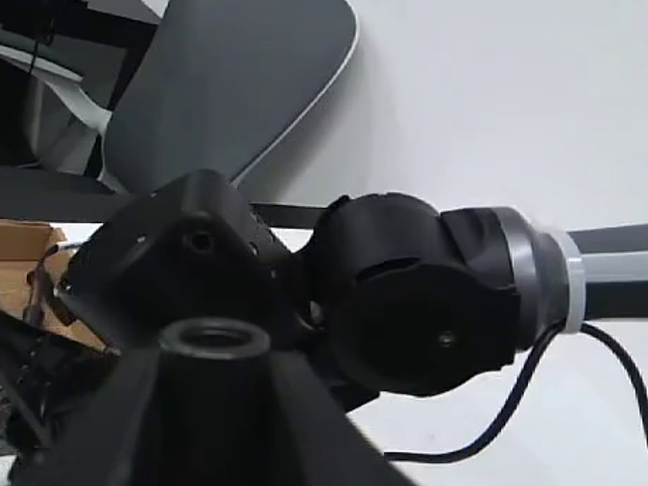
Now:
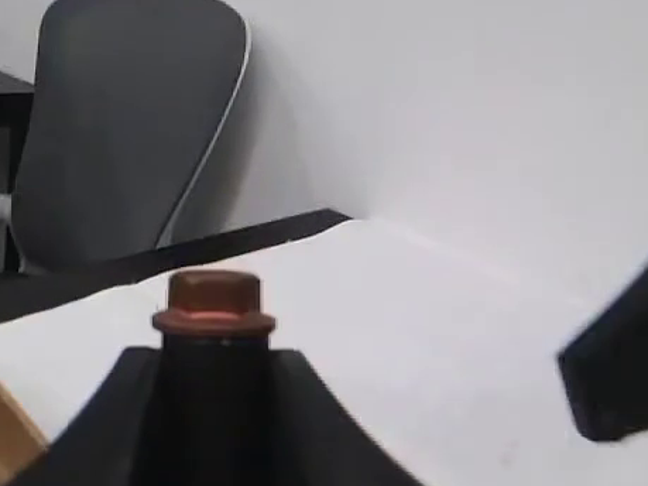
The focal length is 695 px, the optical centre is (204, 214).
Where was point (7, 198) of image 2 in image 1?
[107, 113]
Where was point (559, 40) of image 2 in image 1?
[617, 132]
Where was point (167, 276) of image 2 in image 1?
hidden
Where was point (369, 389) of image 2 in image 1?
hidden
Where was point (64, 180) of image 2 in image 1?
[161, 113]
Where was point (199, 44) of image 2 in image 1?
[313, 33]
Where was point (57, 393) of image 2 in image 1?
hidden
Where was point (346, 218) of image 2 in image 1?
hidden
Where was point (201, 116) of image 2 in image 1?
[293, 97]
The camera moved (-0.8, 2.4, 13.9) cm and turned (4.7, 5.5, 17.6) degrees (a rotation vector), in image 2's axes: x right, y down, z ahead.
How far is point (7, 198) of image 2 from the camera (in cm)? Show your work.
Same point in image 1: (107, 113)
Lens distortion: small
Without the rotation = (107, 113) rotated by (-4.7, -5.5, -17.6) degrees = (22, 213)
Disparity in x = 22 - 7 = 15 px
Pixels from centre = 22 - 204 = -182 px
Depth = (focal length * move right - pixels from centre * move ahead) / disparity = (695 * (-0.8) - (-182) * 13.9) / 15 = (-556 - (-2529.8)) / 15 = 1973.8 / 15 = 131.6 cm
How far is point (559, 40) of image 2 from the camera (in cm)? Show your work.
Same point in image 1: (617, 132)
Lens distortion: small
Without the rotation = (617, 132) rotated by (-4.7, -5.5, -17.6) degrees = (495, 87)
Disparity in x = 495 - 559 = -64 px
Pixels from centre = 495 - 204 = 291 px
Depth = (focal length * move right - pixels from centre * move ahead) / disparity = (695 * (-0.8) - 291 * 13.9) / (-64) = (-556 - 4044.9) / (-64) = -4600.9 / (-64) = 71.9 cm
